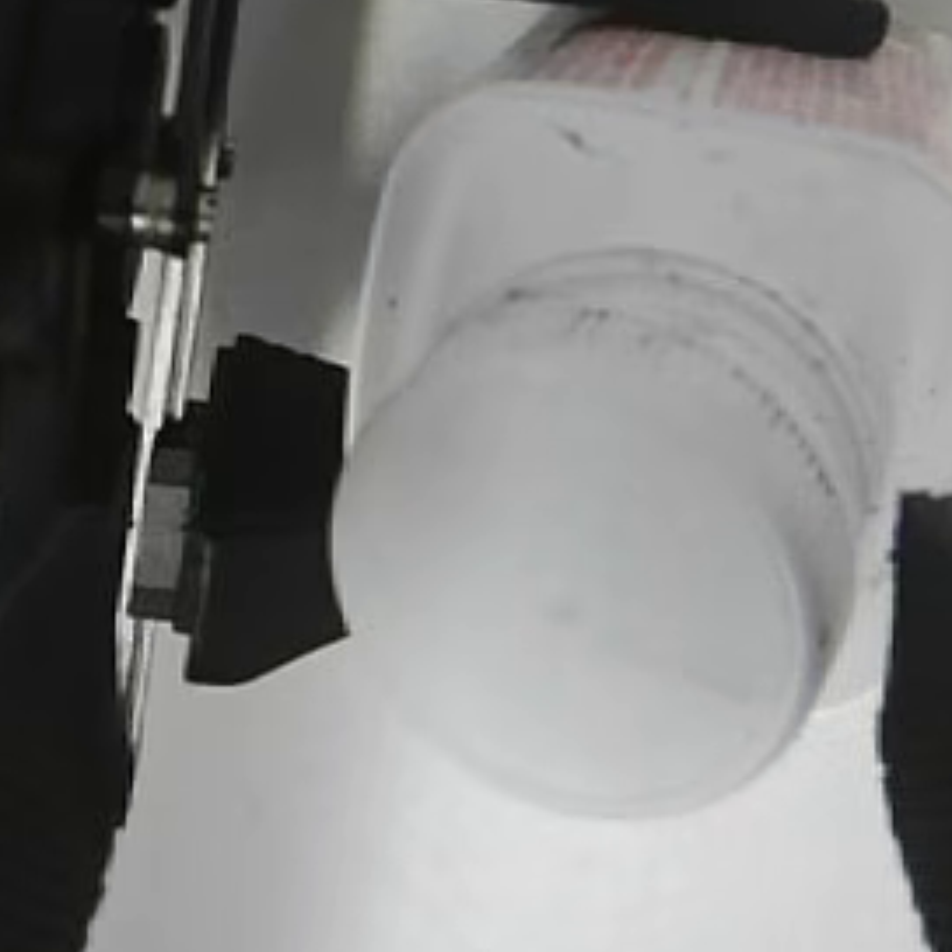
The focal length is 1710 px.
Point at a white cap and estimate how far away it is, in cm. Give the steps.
Position in the image: (603, 509)
Edges: (501, 781), (705, 271)
Apparent size = √((705 − 501)² + (781 − 271)²) = 549 px
Real size ≈ 4.2 cm
Depth = focal length × real size ÷ apparent size = 1710 × 4.2 ÷ 549 = 13.1 cm
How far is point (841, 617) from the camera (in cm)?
12.3
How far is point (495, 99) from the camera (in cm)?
15.0
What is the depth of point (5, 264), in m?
0.153
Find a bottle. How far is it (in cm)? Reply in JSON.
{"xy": [680, 295], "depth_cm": 13.1}
